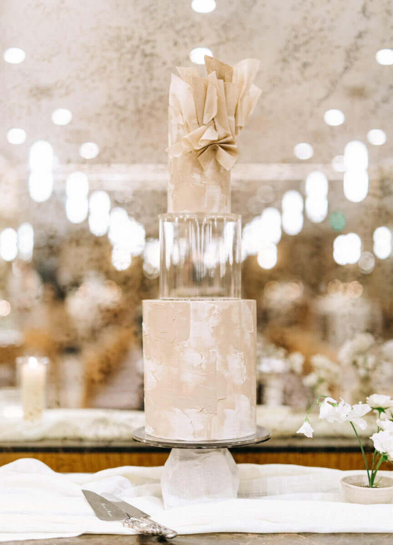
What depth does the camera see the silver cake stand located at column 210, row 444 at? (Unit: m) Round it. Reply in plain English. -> I'd estimate 1.4 m.
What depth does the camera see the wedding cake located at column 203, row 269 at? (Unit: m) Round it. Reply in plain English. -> I'd estimate 1.5 m.
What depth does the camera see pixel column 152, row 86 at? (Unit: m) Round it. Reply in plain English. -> I'd estimate 1.8 m.
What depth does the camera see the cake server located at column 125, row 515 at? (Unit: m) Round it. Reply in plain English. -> I'd estimate 1.4 m.
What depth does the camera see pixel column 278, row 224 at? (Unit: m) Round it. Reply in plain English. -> I'd estimate 1.8 m.
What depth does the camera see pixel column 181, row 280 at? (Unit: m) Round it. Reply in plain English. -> I'd estimate 1.5 m.
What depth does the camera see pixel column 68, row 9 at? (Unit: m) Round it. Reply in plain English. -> 1.8 m, roughly.
